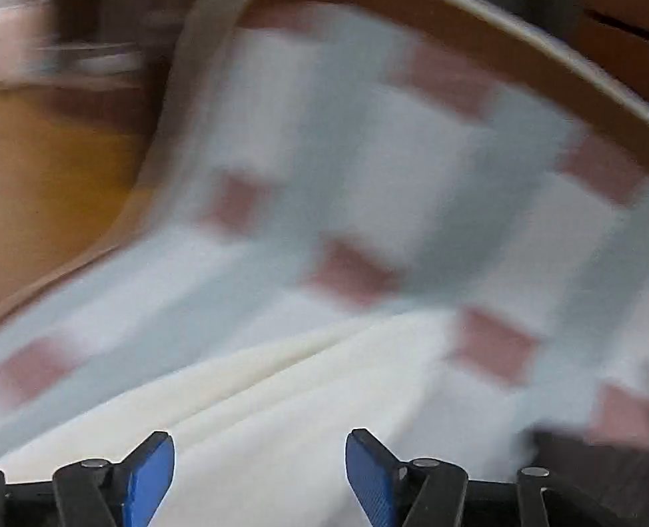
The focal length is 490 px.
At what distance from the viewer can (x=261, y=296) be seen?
1.420 feet

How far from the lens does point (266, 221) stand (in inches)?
18.88

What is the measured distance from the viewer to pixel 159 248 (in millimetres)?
475

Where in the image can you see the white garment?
(264, 393)

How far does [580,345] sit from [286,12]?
37.2cm

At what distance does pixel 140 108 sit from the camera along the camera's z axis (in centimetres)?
73.0

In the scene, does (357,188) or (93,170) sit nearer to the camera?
(357,188)

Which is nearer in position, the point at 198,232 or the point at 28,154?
the point at 198,232

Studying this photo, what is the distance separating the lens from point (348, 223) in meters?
0.444

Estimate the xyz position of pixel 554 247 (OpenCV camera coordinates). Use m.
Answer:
(0.196, -0.019, 0.393)

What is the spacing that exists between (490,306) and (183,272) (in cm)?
28.0

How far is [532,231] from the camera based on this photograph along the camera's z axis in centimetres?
39.4

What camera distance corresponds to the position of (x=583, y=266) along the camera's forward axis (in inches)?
15.22

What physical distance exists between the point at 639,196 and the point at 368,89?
0.232 meters

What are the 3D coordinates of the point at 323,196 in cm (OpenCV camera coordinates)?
(0.0, -6.0, 44.4)

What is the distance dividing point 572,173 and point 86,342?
1.358 feet

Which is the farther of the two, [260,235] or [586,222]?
[260,235]

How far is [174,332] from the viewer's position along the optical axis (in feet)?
1.277
